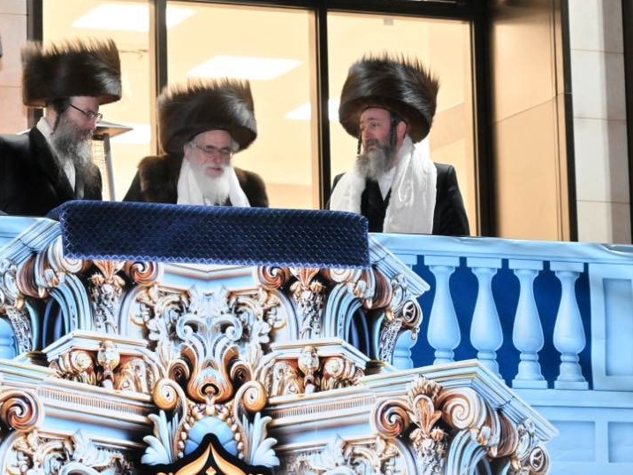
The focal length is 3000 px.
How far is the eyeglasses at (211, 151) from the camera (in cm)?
1135.0
